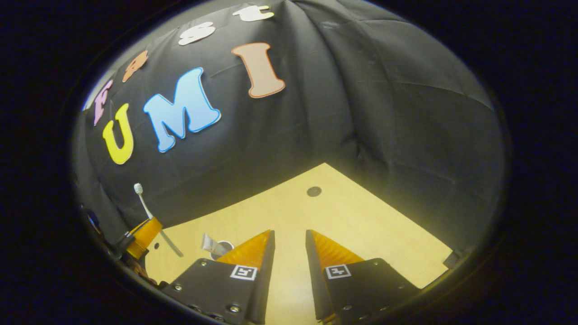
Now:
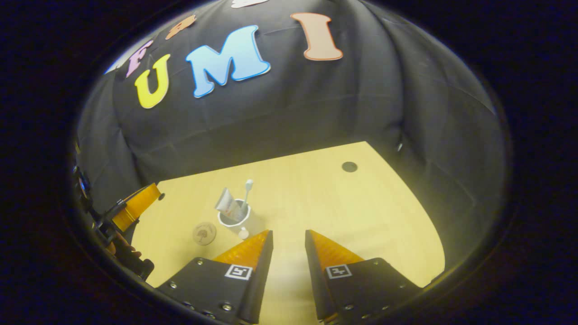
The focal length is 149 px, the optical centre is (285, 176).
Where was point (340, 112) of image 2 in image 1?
[294, 142]
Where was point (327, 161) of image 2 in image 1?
[293, 191]
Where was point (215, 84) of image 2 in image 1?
[175, 137]
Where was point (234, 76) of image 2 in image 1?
[190, 127]
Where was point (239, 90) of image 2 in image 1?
[198, 140]
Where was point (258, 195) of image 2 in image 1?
[238, 234]
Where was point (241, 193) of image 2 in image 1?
[223, 235]
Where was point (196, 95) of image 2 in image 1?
[160, 149]
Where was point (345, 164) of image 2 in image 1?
[309, 190]
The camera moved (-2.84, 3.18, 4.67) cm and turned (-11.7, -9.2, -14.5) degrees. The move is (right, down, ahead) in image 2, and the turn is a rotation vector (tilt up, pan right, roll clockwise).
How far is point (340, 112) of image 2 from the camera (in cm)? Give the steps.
Match in image 1: (294, 142)
Lens distortion: too large to triangulate
Depth: about 52.8 cm
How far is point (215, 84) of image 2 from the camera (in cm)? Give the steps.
Match in image 1: (175, 137)
Lens distortion: too large to triangulate
Depth: about 42.0 cm
